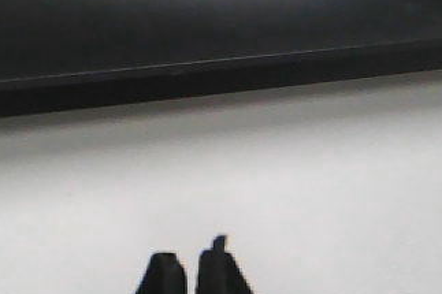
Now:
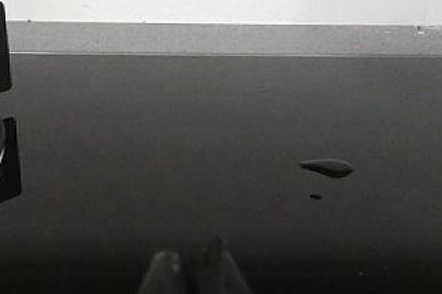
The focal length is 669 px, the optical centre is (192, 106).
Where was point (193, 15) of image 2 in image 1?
out of view
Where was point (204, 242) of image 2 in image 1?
out of view
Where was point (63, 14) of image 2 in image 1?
out of view
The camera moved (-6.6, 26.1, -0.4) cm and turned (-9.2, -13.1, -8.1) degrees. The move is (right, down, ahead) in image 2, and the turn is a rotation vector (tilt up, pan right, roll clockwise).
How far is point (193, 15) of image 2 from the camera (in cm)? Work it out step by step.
Match in image 1: out of view, so can't triangulate
Estimated depth ≈ 56.5 cm
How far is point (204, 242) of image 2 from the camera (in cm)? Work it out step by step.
Match in image 1: out of view, so can't triangulate
Estimated depth ≈ 27.2 cm
